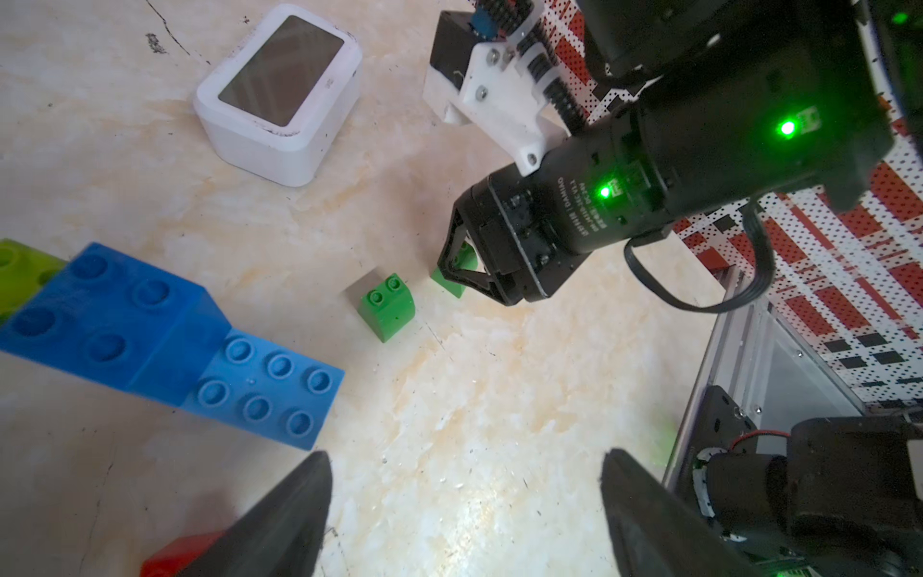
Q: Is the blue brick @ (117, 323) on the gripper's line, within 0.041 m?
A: nope
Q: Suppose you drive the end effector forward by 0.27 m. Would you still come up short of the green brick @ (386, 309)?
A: nope
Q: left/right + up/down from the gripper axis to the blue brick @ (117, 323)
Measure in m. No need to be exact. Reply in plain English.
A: The in-plane displacement from the gripper axis to the blue brick @ (117, 323) amounts to 0.09 m to the left and 0.04 m up.
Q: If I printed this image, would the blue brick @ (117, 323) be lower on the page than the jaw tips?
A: Nope.
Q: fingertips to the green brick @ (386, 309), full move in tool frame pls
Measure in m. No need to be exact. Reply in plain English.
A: It's 0.06 m to the left, 0.03 m down and 0.13 m forward in the gripper's frame.
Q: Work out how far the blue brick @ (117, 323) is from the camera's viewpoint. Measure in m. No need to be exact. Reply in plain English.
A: Its depth is about 0.09 m.
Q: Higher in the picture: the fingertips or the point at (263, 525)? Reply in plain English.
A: The fingertips are higher in the picture.
